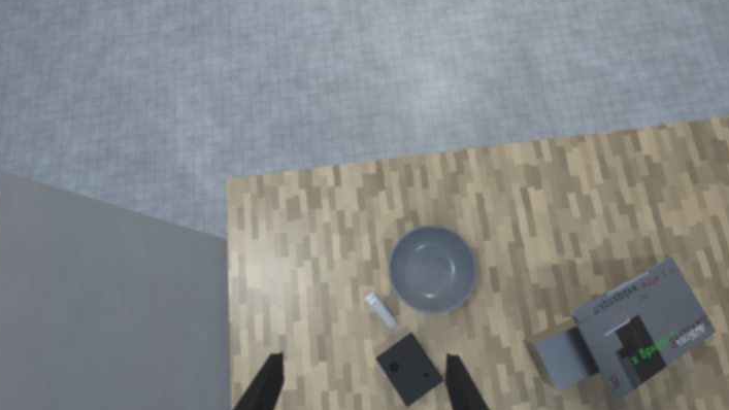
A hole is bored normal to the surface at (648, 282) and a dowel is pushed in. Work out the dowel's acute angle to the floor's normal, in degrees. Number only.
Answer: 21
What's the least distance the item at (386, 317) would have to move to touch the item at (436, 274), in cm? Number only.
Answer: 2.8
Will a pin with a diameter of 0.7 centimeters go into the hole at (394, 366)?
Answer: Yes
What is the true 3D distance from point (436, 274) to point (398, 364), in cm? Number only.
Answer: 12.3
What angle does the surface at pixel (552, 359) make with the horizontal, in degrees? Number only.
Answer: 0
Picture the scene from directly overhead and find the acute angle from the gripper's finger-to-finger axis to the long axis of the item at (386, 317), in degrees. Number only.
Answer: 49
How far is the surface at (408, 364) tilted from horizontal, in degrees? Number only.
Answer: 0
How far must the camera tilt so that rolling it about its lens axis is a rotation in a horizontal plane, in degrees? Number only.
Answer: 14
